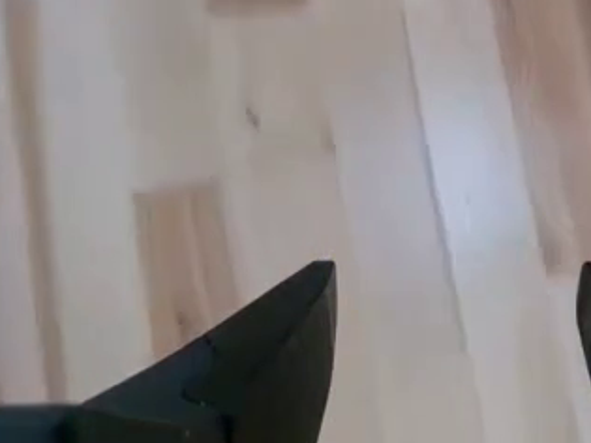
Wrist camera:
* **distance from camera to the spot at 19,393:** 11 inches
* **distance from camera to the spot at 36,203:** 11 inches
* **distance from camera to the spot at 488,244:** 11 inches
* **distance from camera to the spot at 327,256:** 11 inches
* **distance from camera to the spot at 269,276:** 11 inches
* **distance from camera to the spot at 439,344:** 11 inches
